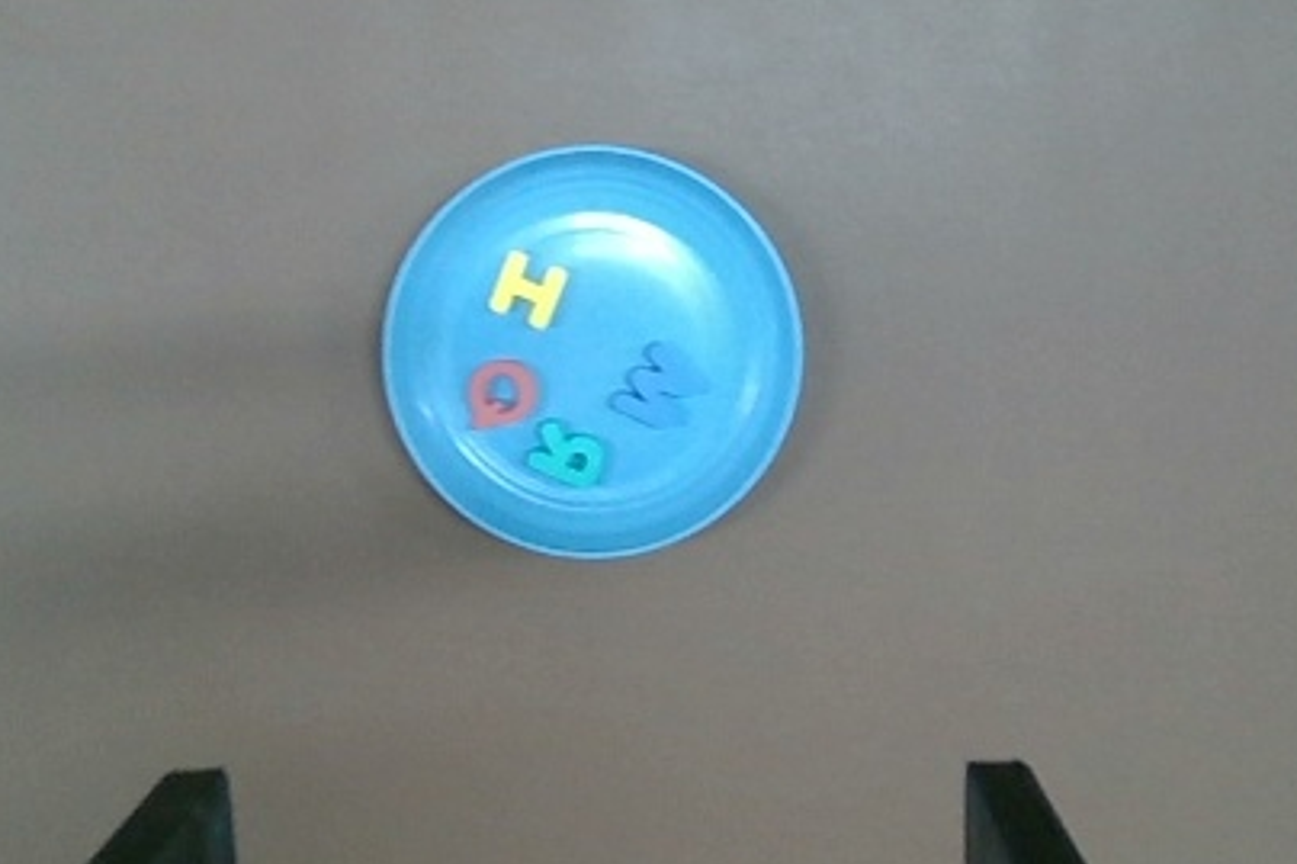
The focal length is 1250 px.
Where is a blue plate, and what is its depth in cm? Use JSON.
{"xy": [595, 342], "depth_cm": 60.6}
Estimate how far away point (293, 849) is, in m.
0.635
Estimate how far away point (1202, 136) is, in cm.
61.4
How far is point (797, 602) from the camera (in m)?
0.633
